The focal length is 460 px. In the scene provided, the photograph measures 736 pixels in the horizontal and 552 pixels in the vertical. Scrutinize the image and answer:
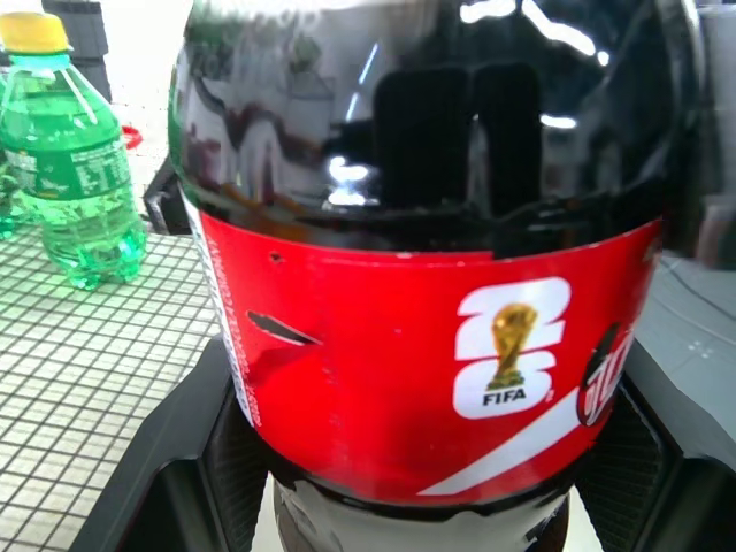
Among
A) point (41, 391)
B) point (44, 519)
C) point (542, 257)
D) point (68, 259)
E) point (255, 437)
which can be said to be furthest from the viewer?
point (68, 259)

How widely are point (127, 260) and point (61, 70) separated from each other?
12.0 cm

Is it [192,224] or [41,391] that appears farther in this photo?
[41,391]

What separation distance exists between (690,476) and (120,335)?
0.953 ft

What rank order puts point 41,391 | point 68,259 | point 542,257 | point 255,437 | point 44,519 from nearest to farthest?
1. point 542,257
2. point 255,437
3. point 44,519
4. point 41,391
5. point 68,259

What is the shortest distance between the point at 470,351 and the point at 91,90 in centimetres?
29.2

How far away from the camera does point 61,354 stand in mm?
258

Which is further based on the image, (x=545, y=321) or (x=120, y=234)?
(x=120, y=234)

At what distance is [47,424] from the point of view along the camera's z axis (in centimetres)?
22.3

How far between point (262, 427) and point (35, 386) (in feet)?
0.800

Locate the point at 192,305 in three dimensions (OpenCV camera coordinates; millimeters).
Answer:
(-117, 18, 304)

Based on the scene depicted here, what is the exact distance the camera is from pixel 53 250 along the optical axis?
277 mm

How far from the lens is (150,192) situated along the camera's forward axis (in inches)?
2.45

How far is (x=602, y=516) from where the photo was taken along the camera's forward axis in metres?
0.070

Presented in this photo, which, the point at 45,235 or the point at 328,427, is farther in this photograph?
the point at 45,235

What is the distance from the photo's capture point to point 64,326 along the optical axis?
275mm

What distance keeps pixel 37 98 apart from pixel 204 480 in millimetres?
263

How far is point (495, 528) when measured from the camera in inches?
2.46

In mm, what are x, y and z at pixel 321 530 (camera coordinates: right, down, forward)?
(-7, 38, 67)

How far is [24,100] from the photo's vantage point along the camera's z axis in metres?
0.237

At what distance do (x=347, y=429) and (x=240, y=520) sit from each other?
30 mm

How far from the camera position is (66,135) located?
24.4cm

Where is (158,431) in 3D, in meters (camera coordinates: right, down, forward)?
(-0.028, 0.021, 0.061)
